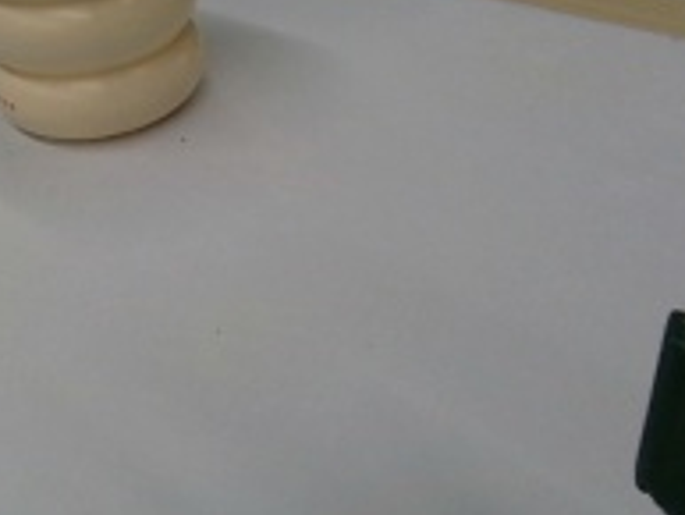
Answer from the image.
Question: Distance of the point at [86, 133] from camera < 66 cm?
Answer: Yep

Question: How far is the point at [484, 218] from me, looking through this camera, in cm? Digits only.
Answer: 29.8

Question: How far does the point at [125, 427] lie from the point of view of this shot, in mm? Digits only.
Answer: 222

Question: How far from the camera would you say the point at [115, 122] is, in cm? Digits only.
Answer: 32.5

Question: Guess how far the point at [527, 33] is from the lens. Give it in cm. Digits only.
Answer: 40.5

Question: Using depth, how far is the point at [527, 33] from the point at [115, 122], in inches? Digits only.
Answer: 8.2

